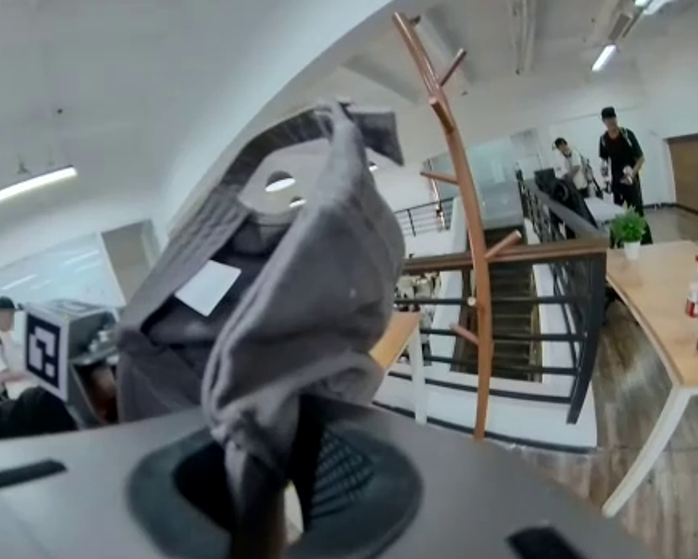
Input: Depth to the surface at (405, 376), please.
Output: Close to 1.56 m.
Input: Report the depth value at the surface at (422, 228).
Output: 7.10 m.
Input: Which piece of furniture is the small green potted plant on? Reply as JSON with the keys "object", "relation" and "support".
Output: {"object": "green potted plant", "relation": "on", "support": "wooden table"}
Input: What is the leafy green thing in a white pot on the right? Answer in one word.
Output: Plant
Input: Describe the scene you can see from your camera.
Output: A grey cap is up close in front of the camera, with a brown wooden coat stand just to its right. Behind them is a bright indoor space with white walls, a staircase with dark railings, and a wooden table with a plant on it. A few people are in the background, including two standing near the railing on the right.
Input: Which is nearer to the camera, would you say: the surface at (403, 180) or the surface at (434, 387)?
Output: The surface at (434, 387) is nearer.
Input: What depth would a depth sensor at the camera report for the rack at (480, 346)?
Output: It's 0.59 m away.
